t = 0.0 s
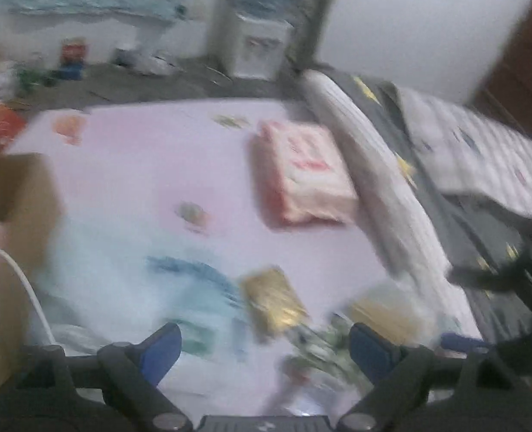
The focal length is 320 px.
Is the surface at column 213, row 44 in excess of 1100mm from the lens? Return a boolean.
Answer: True
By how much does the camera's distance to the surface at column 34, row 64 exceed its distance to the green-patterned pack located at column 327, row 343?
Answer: Approx. 901mm
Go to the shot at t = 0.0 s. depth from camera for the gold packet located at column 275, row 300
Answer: Approx. 330mm
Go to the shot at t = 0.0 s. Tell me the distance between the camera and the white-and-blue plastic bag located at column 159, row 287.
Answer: Approx. 245mm
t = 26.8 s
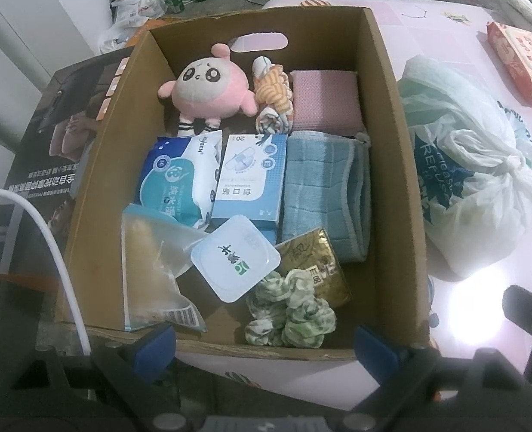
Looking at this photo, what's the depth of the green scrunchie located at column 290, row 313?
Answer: Approx. 251mm
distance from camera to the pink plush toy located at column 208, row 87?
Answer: Approx. 364mm
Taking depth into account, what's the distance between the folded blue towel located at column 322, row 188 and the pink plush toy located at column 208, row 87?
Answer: Approx. 185mm
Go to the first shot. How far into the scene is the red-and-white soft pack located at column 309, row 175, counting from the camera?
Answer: Approx. 432mm
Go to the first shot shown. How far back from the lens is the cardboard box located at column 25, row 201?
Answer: Approx. 239mm
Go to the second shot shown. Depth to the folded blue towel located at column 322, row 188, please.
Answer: Approx. 324mm
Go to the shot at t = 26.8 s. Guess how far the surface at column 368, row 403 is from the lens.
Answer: Approx. 63mm
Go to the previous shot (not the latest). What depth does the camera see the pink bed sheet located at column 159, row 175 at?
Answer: Approx. 440mm
